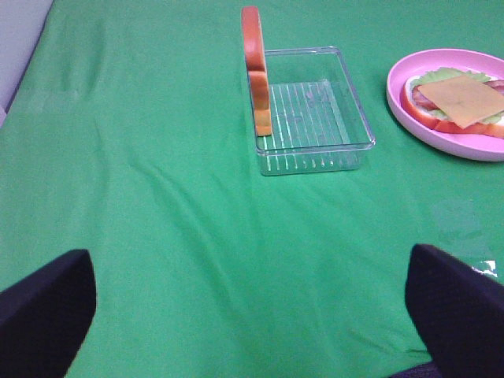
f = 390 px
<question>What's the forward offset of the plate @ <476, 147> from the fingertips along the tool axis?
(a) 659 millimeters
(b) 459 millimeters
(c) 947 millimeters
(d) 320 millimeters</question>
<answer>(d)</answer>
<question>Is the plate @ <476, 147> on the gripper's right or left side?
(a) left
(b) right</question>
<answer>(b)</answer>
